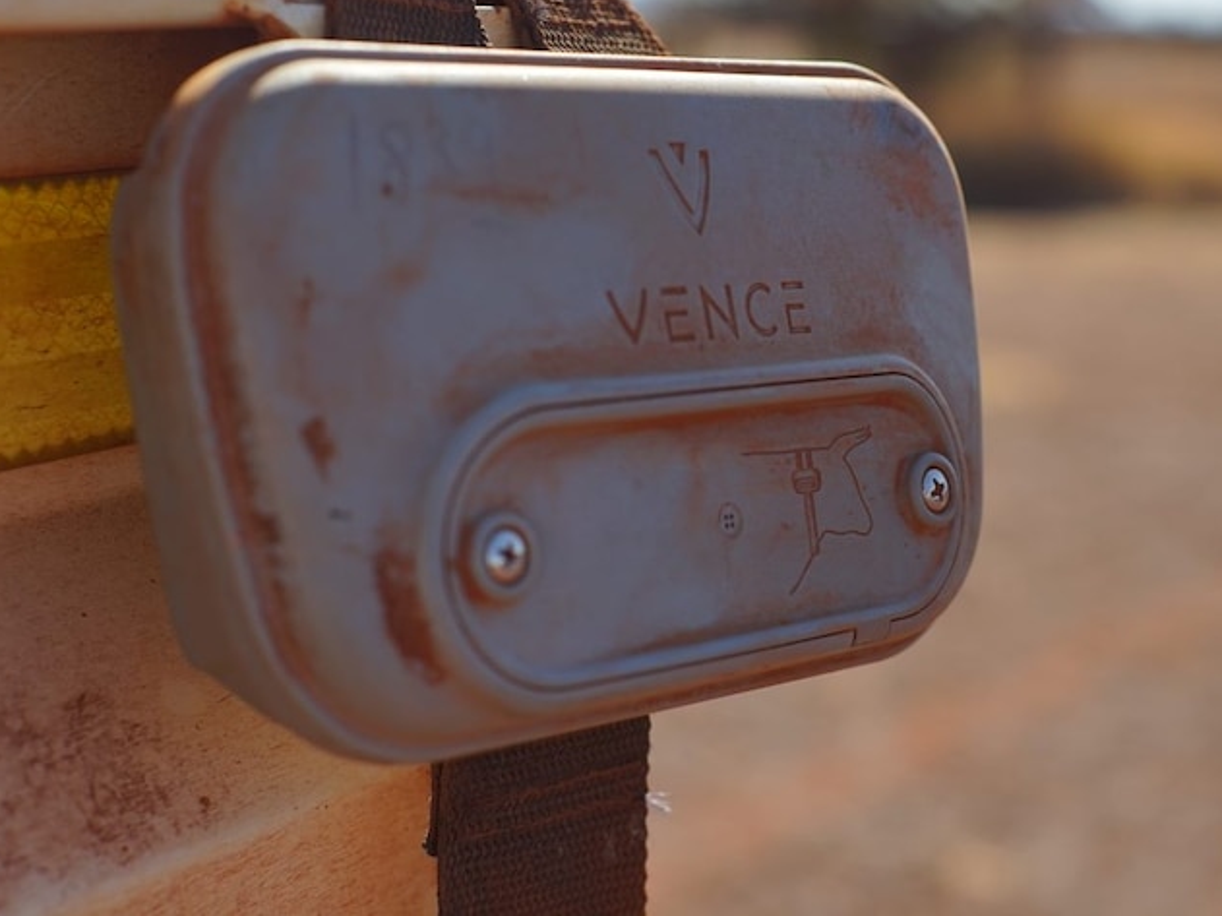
i wonder if the rounded metal casing located at (543, 384) is wider than 6 cm
(yes/no)

Yes.

In this picture, how far from the camera is the screwed access panel located at (698, 529)?

Maybe 45.8 cm.

